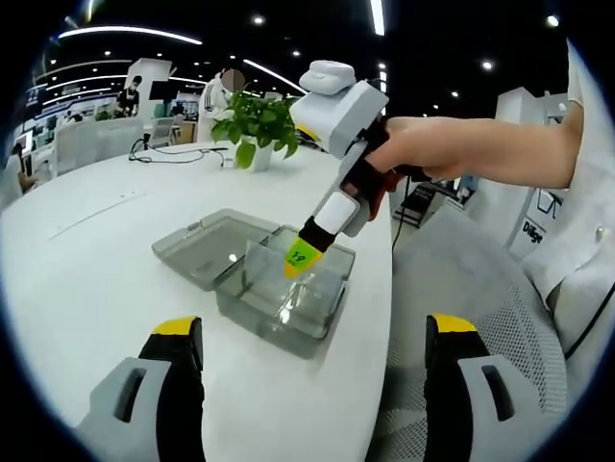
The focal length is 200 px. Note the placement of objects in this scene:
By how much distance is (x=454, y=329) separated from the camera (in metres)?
0.075

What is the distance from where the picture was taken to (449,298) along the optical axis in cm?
21.1

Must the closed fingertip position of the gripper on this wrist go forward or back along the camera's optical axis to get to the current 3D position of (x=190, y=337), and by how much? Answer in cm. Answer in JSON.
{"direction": "back", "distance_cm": 4.7}

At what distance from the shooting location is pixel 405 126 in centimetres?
12.7

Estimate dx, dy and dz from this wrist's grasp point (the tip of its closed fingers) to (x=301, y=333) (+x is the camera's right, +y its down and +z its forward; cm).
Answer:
(-1.2, 2.5, 3.3)

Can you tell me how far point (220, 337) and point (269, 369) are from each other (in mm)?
57

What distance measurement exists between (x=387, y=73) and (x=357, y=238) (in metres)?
4.742

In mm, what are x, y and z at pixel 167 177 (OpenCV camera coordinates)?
(-429, -154, 475)

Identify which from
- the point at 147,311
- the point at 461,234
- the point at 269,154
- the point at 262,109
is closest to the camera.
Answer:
the point at 147,311

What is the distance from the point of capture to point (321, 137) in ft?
0.504

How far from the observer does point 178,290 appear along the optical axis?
0.194 meters

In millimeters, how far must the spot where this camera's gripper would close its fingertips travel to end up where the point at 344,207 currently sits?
81

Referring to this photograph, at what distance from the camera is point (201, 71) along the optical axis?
357.4 cm

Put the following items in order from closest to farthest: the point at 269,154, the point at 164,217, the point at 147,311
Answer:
the point at 147,311
the point at 164,217
the point at 269,154

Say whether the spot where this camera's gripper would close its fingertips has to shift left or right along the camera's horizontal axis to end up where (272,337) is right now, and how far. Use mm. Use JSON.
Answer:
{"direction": "left", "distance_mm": 43}

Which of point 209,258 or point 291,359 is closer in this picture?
point 291,359

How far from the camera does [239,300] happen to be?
0.532ft

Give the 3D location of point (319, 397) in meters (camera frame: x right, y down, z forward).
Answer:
(0.007, 0.150, 0.134)

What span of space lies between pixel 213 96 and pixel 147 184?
3.998 ft

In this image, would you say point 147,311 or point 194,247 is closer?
point 147,311

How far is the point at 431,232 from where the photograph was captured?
333 millimetres

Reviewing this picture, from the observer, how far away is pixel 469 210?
1947mm

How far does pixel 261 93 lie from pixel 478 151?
19.387 ft

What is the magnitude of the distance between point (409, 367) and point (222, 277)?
0.230m

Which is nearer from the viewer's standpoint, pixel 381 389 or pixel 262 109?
pixel 381 389

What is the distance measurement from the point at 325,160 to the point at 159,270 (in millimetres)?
1280

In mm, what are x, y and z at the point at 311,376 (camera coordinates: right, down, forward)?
(0, 137, 153)
